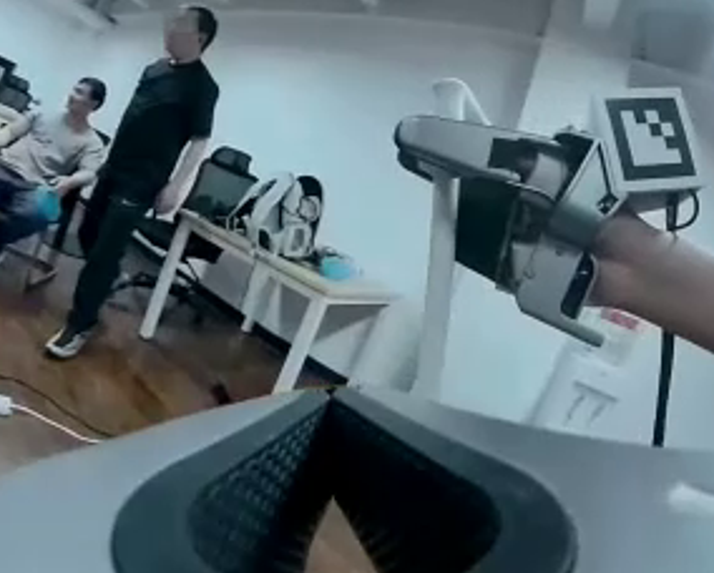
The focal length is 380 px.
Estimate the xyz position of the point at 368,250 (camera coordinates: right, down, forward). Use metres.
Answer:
(0.076, -0.238, 2.501)

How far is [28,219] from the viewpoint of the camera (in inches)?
56.80

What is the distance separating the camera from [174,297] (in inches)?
106.76

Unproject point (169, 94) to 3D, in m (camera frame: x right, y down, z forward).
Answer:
(-0.790, -0.790, 1.338)

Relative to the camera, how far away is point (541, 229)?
0.750 ft

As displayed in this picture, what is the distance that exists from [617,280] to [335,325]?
2.395 metres

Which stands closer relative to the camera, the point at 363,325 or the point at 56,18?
the point at 363,325

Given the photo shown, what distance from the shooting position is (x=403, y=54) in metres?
2.403

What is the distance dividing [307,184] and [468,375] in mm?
1325

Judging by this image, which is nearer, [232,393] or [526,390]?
[232,393]

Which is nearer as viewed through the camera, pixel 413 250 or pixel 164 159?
pixel 164 159

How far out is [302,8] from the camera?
266.4 cm

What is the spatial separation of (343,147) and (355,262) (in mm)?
844

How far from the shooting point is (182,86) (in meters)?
1.345

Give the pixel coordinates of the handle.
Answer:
[441, 280]

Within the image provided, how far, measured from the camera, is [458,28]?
2.232 metres

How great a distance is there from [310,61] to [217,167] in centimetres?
117.6

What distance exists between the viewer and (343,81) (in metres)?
2.582
